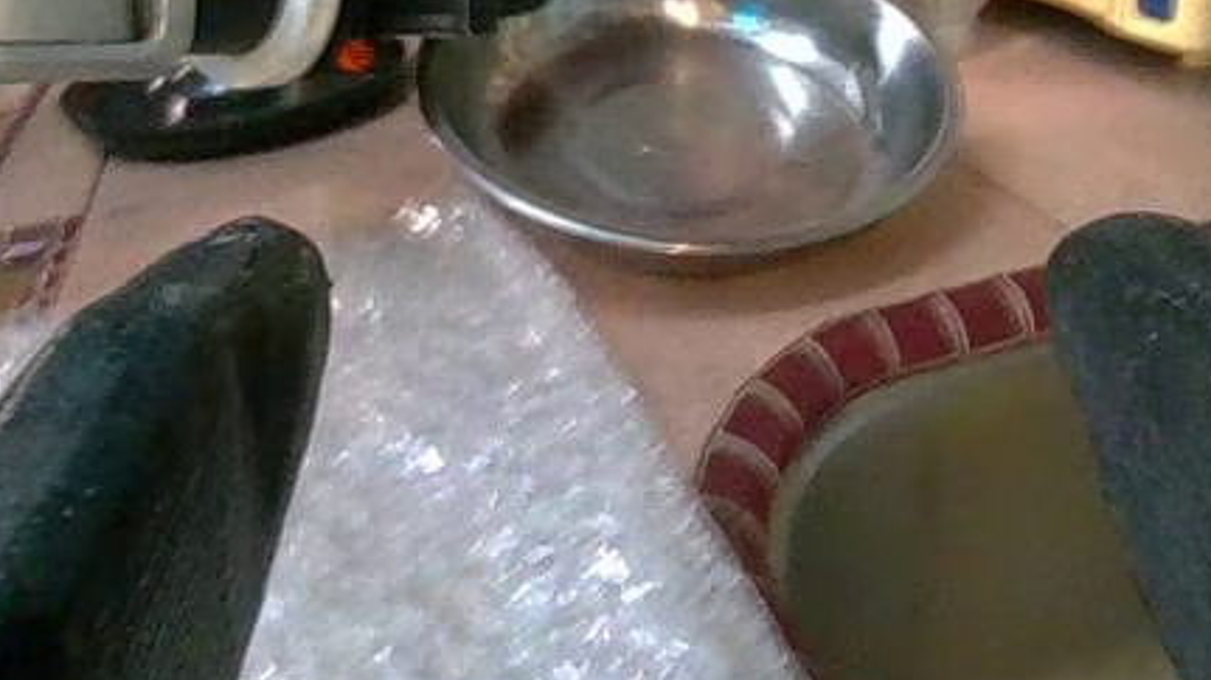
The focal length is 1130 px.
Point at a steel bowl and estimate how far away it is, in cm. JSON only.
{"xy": [712, 105], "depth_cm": 38.2}
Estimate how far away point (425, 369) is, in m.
0.254
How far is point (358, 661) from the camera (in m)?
0.173
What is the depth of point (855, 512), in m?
0.273
